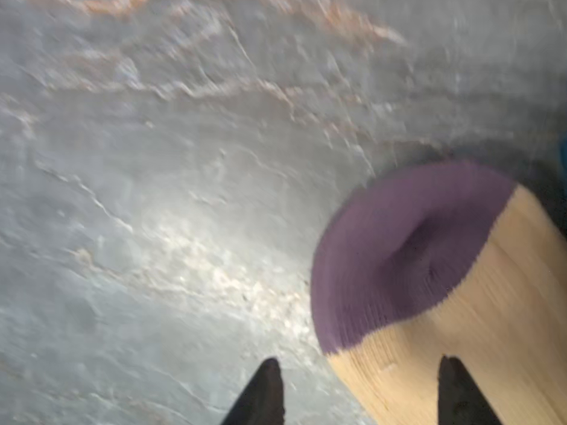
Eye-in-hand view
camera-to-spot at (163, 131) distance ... 6.3 in.
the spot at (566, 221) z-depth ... 4.7 in.
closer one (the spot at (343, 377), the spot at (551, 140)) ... The spot at (551, 140).
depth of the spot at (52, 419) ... 7.7 in.
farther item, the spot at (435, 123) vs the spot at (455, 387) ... The spot at (435, 123).
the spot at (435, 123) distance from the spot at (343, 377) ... 3.3 in.
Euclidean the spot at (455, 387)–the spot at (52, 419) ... 6.8 in.
